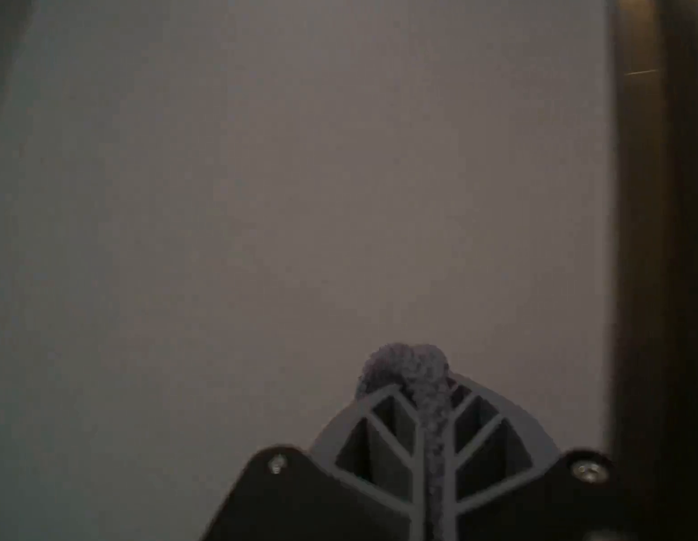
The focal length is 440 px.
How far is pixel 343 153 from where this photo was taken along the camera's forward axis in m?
0.174

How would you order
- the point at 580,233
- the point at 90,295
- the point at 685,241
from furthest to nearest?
the point at 90,295
the point at 580,233
the point at 685,241

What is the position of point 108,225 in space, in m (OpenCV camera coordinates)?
(-0.098, -0.018, 0.183)

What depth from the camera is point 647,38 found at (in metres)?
0.153

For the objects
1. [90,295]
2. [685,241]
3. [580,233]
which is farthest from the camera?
[90,295]

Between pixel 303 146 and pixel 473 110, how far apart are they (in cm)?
7.0

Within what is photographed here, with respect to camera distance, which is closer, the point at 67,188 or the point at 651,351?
the point at 651,351

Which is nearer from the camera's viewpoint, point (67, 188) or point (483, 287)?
point (483, 287)

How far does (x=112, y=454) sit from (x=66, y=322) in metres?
0.056

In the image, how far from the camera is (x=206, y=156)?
0.591ft

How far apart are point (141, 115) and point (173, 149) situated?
0.023m

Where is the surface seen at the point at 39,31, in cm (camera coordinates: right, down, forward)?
(-15.5, -11.4, 19.8)

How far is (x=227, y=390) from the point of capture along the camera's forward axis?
0.171m

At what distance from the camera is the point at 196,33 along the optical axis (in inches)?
7.33

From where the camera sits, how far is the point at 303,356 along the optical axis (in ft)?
0.554

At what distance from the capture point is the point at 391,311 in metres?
0.166

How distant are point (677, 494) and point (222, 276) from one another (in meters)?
0.187

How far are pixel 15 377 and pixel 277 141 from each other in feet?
0.493

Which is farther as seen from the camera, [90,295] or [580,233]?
[90,295]

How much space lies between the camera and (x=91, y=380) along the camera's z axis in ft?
0.585

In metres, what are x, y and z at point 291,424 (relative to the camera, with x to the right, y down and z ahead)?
(-0.022, 0.058, 0.167)

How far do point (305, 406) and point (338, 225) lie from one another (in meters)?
0.070

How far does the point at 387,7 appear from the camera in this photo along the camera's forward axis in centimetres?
17.8
